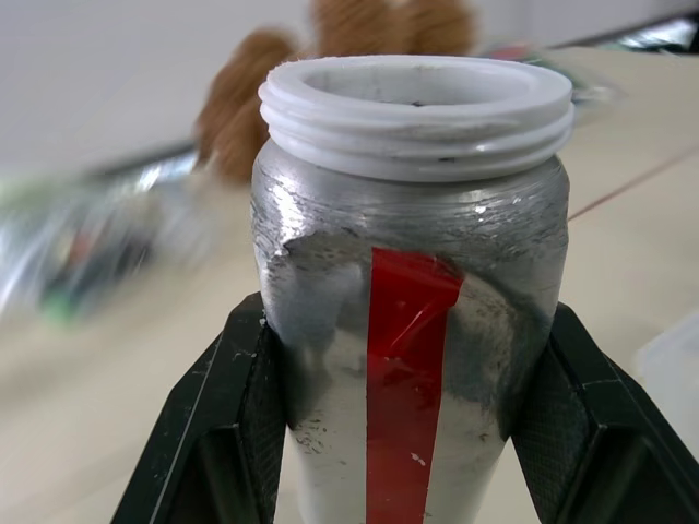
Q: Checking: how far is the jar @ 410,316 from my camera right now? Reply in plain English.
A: Seen from the camera, the jar @ 410,316 lies at a depth of 6 cm.
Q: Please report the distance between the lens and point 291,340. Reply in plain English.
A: The camera is separated from point 291,340 by 7 cm.
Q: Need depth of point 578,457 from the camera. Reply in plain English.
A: In camera coordinates, point 578,457 has a depth of 6 cm.
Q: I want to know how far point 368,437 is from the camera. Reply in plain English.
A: Point 368,437 appears at a camera distance of 7 cm.
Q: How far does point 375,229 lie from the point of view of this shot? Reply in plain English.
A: The range from the camera to point 375,229 is 6 cm.
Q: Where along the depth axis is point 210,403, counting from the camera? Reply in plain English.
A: Point 210,403 lies at roughly 6 cm from the camera.
